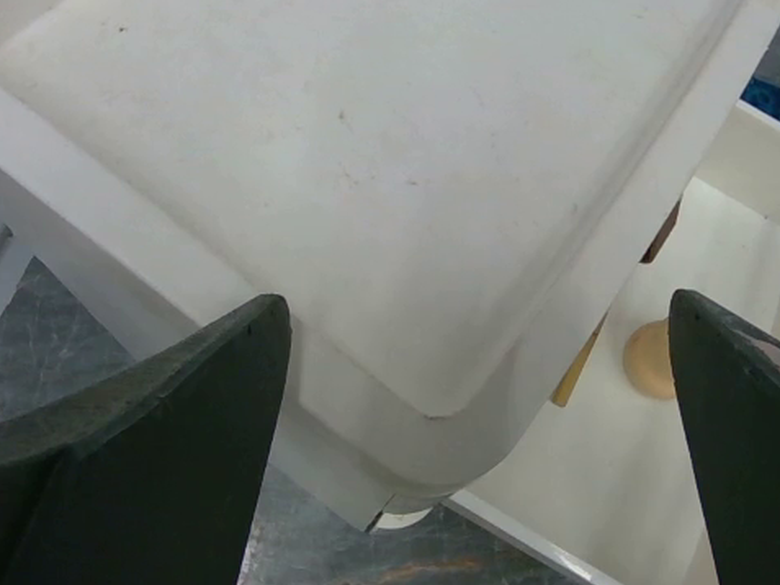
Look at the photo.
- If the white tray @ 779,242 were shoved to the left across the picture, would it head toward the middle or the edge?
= the middle
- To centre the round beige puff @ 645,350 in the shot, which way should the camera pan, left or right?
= right
